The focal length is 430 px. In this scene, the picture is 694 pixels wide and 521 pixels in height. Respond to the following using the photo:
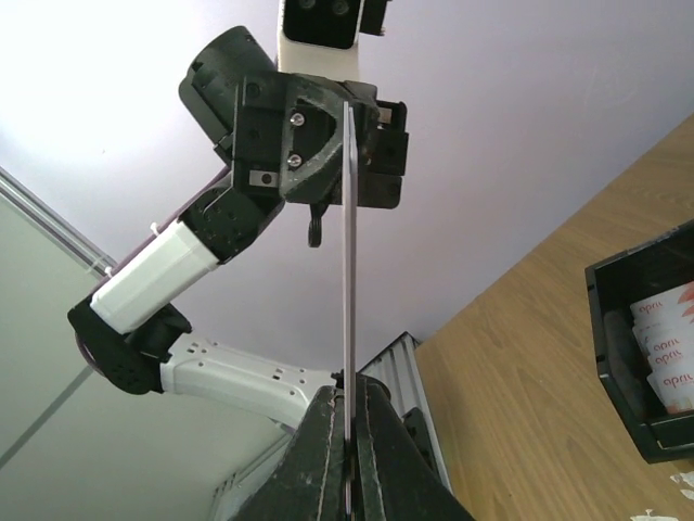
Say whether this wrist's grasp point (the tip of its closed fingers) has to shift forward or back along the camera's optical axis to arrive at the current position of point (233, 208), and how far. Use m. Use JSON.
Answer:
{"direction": "forward", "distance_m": 0.247}

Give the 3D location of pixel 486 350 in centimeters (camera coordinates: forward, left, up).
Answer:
(59.6, -19.4, -12.3)

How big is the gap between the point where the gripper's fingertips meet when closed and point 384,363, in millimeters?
721

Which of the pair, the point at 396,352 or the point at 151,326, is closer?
the point at 151,326

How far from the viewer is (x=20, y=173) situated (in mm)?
717

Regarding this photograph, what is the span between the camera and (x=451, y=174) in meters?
0.703

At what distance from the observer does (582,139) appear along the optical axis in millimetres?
681

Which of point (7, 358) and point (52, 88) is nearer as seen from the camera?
point (52, 88)

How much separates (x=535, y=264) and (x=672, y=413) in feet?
1.162

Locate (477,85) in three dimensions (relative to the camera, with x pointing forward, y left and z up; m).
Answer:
(0.659, -0.201, 0.276)

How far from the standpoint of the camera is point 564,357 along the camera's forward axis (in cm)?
47.5

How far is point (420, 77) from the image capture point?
0.657 m

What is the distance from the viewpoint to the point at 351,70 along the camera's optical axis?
9.49 inches

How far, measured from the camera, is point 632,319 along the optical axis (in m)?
0.412

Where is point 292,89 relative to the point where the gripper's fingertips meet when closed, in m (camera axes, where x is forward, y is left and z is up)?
(0.130, 0.031, 0.125)

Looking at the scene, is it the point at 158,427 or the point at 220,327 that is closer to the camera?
the point at 220,327

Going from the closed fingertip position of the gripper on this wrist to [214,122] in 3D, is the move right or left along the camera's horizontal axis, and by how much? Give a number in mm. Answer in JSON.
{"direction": "left", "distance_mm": 103}

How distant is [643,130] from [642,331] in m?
0.441

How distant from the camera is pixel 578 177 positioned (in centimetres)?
69.9

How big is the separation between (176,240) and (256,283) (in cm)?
39.2

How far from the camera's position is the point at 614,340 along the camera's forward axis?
0.361m

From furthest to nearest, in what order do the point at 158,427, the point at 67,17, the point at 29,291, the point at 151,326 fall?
1. the point at 158,427
2. the point at 29,291
3. the point at 67,17
4. the point at 151,326

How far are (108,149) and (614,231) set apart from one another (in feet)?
2.565

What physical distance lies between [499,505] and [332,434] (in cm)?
41.8

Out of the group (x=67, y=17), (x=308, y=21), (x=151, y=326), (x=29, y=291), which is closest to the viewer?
(x=308, y=21)

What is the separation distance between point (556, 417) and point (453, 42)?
538 mm

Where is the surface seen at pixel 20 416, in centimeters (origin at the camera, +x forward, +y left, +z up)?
(88.9, 69.6, -32.6)
